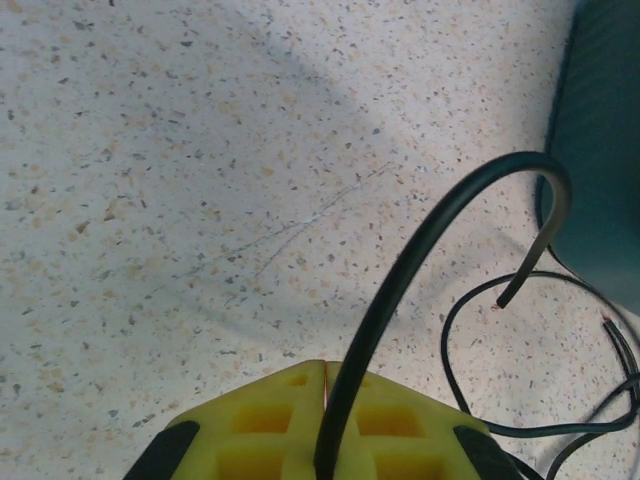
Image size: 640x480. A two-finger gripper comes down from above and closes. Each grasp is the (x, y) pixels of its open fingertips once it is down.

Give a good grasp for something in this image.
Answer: [[497, 299], [530, 206]]

